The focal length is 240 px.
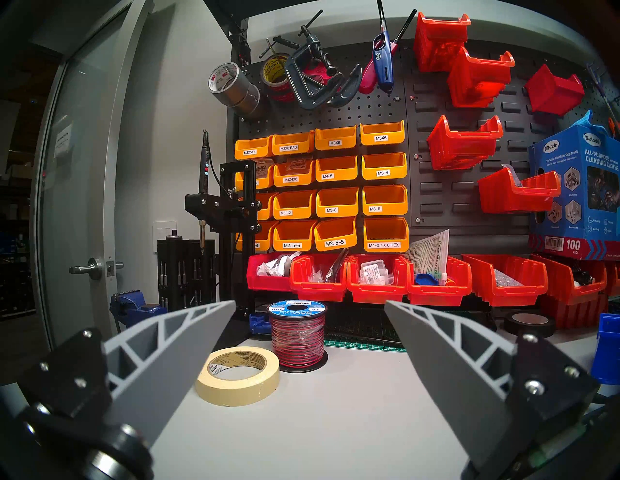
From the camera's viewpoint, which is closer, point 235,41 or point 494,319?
point 494,319

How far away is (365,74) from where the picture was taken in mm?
456

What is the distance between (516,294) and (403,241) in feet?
0.710

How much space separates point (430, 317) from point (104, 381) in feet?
0.335

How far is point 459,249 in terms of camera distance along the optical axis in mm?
520

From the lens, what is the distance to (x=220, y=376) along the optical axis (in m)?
0.309

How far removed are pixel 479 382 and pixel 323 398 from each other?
0.273m

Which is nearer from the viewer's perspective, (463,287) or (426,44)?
(463,287)

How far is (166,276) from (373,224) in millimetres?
451

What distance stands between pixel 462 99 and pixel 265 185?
1.594ft

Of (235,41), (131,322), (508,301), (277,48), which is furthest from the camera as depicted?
(277,48)

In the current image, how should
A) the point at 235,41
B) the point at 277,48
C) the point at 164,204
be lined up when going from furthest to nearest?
the point at 164,204 → the point at 277,48 → the point at 235,41

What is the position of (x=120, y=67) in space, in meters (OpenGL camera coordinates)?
(-0.776, 0.712, -0.750)

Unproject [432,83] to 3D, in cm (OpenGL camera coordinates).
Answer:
(30.3, 38.6, -51.7)

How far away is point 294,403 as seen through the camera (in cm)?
26.5

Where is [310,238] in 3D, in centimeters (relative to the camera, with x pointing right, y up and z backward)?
(0.3, 0.5, -52.2)

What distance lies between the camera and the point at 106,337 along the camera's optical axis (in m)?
0.789

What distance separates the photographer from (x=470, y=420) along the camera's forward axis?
55 millimetres

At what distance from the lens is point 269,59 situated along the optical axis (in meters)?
0.540

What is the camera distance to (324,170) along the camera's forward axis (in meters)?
0.512

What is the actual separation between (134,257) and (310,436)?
103.0cm

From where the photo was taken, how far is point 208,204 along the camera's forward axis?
0.423 meters

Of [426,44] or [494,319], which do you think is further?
[494,319]
